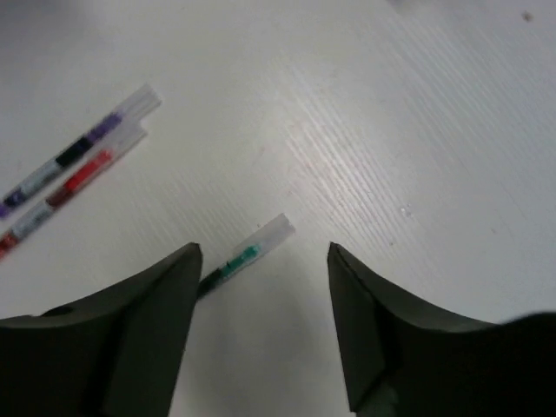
Prompt: How far does the camera sit from the green pen at (239, 259) in centimeters? Leave out the unit.
Response: 22.8

Prompt: What's the camera depth reading for the purple pen at (89, 142) in centimeters? Leave out the unit.
Response: 23.2

Prompt: Is pixel (96, 76) less than 10 centimeters out from the lens? Write 1 for yes and 0 for no.
Response: 0

Prompt: Which of these two is further from the camera: pixel (368, 84), pixel (414, 312)?
Response: pixel (368, 84)

Prompt: i need the depth for pixel (506, 248)
(Unit: centimeters) Leave out the unit.
Response: 22.5

Prompt: Estimate the camera's range to pixel (202, 97). (Unit: centimeters) Leave out the unit.
Response: 23.6

